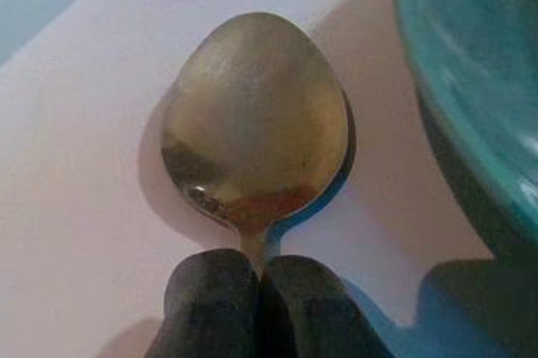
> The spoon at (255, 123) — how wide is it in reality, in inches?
~1.7 in
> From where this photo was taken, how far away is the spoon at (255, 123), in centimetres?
~12.7 cm
